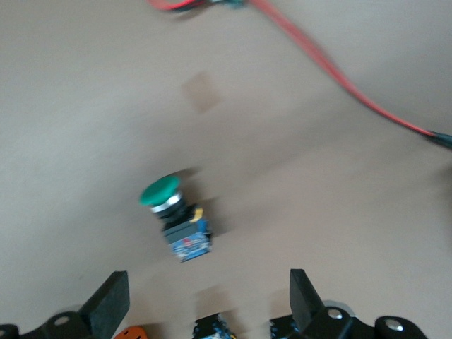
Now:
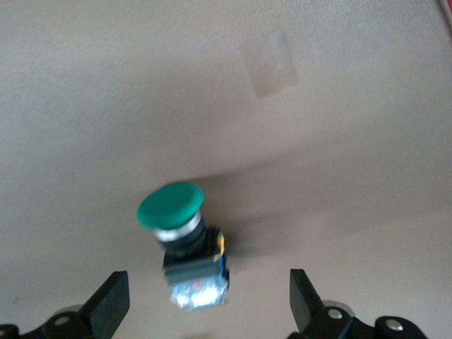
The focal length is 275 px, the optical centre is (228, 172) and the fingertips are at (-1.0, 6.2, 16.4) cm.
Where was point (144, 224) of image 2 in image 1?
[144, 205]
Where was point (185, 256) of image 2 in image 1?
[175, 222]
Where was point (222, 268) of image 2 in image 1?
[203, 228]
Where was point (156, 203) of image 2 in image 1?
[149, 191]
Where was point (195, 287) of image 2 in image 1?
[186, 243]
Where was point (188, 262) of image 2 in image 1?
[177, 225]
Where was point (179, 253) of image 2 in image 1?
[170, 220]
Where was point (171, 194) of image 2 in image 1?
[158, 183]
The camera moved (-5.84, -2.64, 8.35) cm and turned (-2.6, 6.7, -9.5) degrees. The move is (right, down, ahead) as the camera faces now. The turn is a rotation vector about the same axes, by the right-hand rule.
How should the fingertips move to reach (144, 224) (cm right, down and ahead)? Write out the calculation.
In image 1: (144, 205)
Lens distortion: small
Without the rotation = (144, 205) rotated by (2.6, -6.7, 9.5) degrees = (104, 176)
Parallax in y = 176 − 224 = -48 px
Pixels from centre = 176 − 172 = 4 px
Depth = (focal length × move down − pixels from centre × move ahead) ÷ parallax = (275 × (-2.64) − 4 × 8.35) ÷ (-48) = (-726 − 33.4) ÷ (-48) = -759.4 ÷ (-48) = 15.8 cm
Right of the camera = (x − centre x) × depth ÷ focal length = (144 − 228) × 15.8 ÷ 275 = -4.8 cm
Down from the camera = (y − centre y) × depth ÷ focal length = (224 − 172) × 15.8 ÷ 275 = 3.0 cm
From the fingertips = (right, down, depth) − fingertips = (-4.8, 3.0, 15.8) − (-1.0, 6.2, 16.4) = (-3.8, -3.2, -0.6) cm
Is that point where the fingertips would close? no
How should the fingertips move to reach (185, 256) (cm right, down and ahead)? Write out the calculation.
In image 1: (175, 222)
Lens distortion: small
Without the rotation = (175, 222) rotated by (2.6, -6.7, 9.5) degrees = (135, 198)
Parallax in y = 198 − 256 = -58 px
Pixels from centre = 198 − 172 = 26 px
Depth = (focal length × move down − pixels from centre × move ahead) ÷ parallax = (275 × (-2.64) − 26 × 8.35) ÷ (-58) = (-726 − 217.1) ÷ (-58) = -943.1 ÷ (-58) = 16.3 cm
Right of the camera = (x − centre x) × depth ÷ focal length = (185 − 228) × 16.3 ÷ 275 = -2.5 cm
Down from the camera = (y − centre y) × depth ÷ focal length = (256 − 172) × 16.3 ÷ 275 = 5.0 cm
From the fingertips = (right, down, depth) − fingertips = (-2.5, 5.0, 16.3) − (-1.0, 6.2, 16.4) = (-1.5, -1.2, -0.1) cm
Is that point where the fingertips would close? maybe
